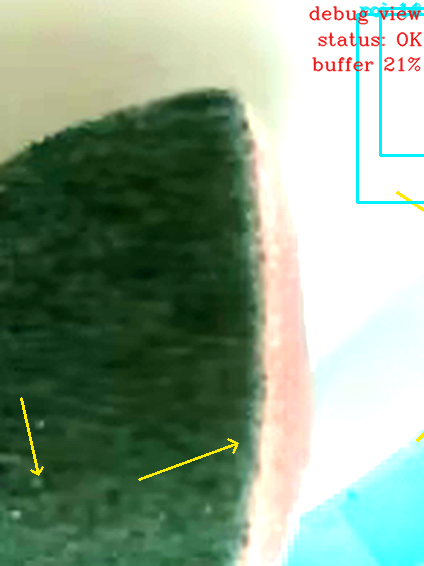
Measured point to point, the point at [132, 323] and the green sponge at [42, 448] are 1 cm apart.
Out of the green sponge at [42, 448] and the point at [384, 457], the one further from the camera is the point at [384, 457].
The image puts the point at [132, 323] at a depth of 7 cm.
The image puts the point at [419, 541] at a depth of 11 cm.
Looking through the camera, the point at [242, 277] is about 7 cm away.
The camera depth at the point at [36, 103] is 11 cm.
